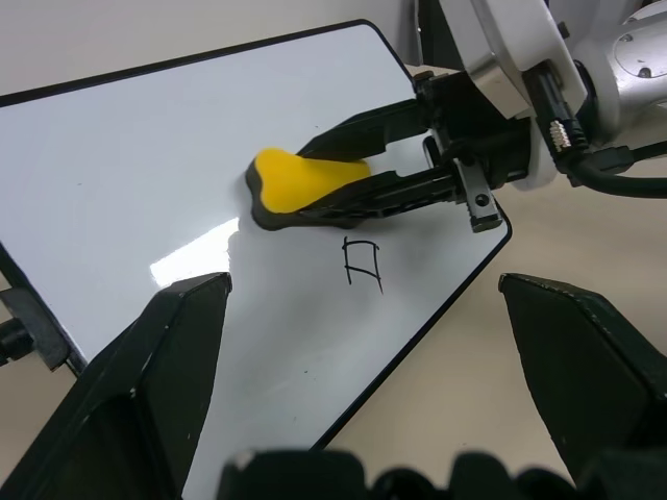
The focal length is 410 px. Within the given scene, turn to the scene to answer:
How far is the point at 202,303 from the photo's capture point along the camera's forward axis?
0.278ft

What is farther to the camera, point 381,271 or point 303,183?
point 381,271

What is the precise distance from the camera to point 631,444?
63 mm

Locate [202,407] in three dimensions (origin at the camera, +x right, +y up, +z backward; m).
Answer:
(-0.025, -0.031, -0.082)

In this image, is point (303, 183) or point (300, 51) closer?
point (303, 183)

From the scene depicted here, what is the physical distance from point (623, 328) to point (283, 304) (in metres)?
0.15

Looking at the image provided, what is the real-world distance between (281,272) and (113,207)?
3.22 inches

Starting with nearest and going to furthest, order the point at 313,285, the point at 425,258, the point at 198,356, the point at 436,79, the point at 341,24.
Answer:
the point at 198,356, the point at 436,79, the point at 313,285, the point at 425,258, the point at 341,24

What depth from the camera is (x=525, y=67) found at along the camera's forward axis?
12.6 centimetres

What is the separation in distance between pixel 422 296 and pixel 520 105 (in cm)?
13.2

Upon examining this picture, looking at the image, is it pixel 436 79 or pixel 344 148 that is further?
pixel 344 148

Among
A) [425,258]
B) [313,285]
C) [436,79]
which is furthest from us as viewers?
[425,258]

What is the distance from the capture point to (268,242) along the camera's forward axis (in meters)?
0.21

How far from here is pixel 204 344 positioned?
0.278ft

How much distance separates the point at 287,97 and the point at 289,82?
12 millimetres

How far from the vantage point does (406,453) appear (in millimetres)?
198

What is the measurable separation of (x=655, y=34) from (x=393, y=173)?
0.12 m

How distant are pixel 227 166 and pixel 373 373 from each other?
132 millimetres

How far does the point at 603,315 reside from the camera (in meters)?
0.07

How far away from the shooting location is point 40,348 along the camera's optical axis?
0.486 feet

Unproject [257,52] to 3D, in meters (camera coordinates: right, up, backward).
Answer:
(-0.045, 0.124, -0.254)

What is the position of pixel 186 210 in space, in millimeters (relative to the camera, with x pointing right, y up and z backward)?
(-68, 20, -196)

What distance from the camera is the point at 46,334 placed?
0.15 metres
